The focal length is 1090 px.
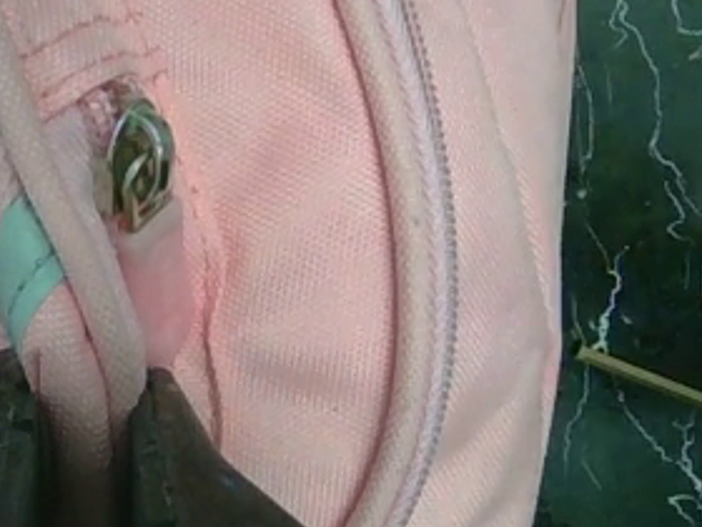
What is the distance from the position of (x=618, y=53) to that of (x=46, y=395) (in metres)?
0.204

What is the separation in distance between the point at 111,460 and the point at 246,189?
0.041m

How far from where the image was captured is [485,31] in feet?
0.561

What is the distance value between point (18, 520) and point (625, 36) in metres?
0.233

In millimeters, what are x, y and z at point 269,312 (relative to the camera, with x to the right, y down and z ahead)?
(-12, 7, 151)

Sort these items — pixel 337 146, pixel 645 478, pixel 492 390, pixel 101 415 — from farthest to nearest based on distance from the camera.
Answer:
pixel 645 478 → pixel 492 390 → pixel 337 146 → pixel 101 415

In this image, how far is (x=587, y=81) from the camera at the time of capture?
0.291 meters

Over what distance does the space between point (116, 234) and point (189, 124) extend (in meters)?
0.022

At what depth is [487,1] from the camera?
0.173 metres

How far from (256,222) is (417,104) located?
2.7 cm

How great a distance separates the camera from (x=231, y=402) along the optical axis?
0.152 meters

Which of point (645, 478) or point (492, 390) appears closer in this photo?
point (492, 390)

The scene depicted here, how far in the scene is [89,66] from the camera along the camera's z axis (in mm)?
128

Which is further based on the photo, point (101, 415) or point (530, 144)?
point (530, 144)

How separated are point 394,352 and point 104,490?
48 millimetres

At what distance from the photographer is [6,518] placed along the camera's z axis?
0.285ft

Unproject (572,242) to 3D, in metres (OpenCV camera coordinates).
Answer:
(0.055, -0.006, 0.301)

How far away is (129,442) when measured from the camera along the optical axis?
0.407ft

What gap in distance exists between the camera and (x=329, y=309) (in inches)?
6.03

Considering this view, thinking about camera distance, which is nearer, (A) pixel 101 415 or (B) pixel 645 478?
(A) pixel 101 415

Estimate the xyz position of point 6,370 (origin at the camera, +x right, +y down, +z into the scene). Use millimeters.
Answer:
(-43, 14, 131)

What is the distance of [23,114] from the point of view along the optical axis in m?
0.120

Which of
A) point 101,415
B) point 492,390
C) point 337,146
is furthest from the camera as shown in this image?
point 492,390
